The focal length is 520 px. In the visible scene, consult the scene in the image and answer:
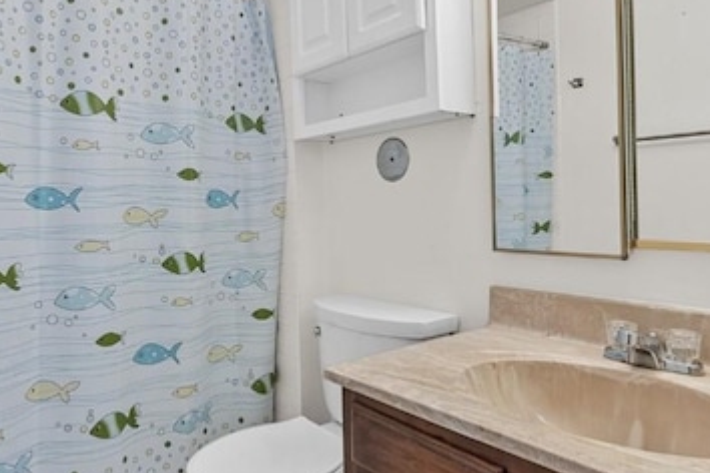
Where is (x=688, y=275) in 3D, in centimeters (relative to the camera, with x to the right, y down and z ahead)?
(65, 7, 111)

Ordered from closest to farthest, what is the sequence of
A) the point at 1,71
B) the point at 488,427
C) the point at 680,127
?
the point at 488,427 < the point at 680,127 < the point at 1,71

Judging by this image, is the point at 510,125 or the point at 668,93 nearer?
the point at 668,93

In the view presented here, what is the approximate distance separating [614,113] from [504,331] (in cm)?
56

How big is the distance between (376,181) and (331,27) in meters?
0.50

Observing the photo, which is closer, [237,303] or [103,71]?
[103,71]

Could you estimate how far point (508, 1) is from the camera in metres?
1.34

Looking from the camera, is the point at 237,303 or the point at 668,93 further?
the point at 237,303

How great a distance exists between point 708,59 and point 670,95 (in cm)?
9

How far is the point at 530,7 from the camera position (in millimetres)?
1305

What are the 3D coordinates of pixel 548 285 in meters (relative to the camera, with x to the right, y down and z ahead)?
(0.45, 0.11, 1.31)

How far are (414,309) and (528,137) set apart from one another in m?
0.59

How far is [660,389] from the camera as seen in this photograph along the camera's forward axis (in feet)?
3.30

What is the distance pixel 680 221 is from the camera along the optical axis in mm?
1112

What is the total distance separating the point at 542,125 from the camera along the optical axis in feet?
4.28

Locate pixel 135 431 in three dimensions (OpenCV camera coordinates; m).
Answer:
(-0.71, 0.62, 1.65)

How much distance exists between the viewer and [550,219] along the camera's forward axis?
129cm

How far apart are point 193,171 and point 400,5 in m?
0.86

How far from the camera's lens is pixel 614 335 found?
1120mm

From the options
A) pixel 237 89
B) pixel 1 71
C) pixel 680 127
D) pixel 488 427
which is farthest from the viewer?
pixel 237 89

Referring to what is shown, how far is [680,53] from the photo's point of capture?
1.09 m

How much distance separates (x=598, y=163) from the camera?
3.98 ft

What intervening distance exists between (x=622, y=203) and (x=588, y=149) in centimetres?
14
